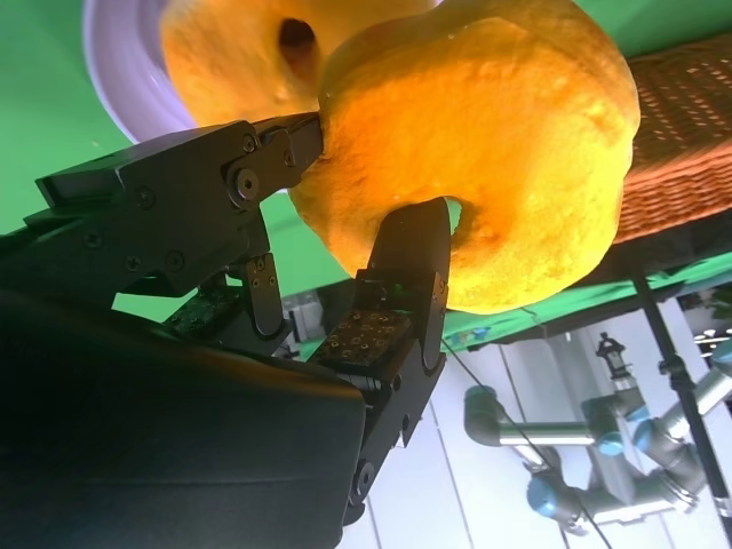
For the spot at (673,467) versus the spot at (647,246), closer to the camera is the spot at (647,246).
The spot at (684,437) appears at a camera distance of 141.0 centimeters.
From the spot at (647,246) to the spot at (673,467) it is 99.4 centimeters.
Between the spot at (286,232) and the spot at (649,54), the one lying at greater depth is the spot at (286,232).
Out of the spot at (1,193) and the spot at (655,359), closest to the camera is the spot at (1,193).
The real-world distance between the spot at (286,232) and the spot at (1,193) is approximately 19.2 centimeters.
